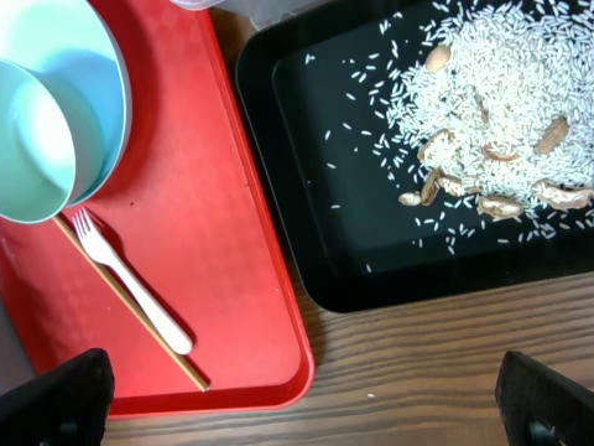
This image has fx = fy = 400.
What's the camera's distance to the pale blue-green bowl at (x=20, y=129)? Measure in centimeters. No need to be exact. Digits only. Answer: 34
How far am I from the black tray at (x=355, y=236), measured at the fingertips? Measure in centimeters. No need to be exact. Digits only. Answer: 21
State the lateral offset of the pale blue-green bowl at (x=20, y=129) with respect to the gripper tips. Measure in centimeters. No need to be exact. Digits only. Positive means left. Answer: +24
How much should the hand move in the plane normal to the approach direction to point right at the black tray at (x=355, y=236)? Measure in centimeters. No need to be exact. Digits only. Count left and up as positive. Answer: (-4, -6)
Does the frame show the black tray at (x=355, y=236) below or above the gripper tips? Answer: above
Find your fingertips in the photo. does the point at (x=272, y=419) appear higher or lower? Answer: lower
